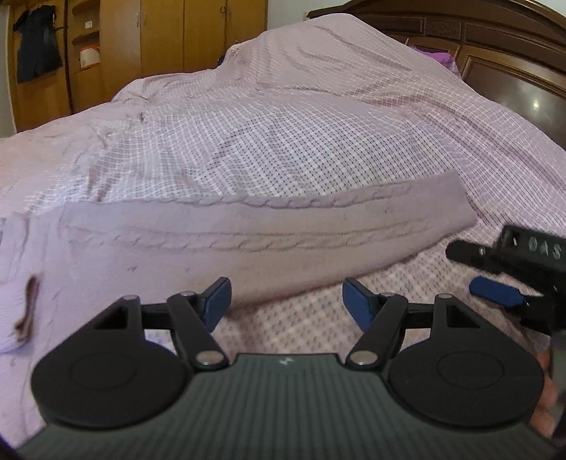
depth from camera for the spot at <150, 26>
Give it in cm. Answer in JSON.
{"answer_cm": 173.5}

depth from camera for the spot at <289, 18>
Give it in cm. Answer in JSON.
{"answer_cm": 195.8}

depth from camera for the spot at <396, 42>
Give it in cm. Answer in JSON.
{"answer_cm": 70.8}

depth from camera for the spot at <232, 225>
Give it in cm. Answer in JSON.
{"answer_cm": 23.7}

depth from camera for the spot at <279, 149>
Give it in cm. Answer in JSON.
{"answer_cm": 33.7}

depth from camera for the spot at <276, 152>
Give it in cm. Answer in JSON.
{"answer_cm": 33.1}

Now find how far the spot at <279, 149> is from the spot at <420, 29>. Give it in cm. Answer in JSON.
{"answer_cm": 114.2}

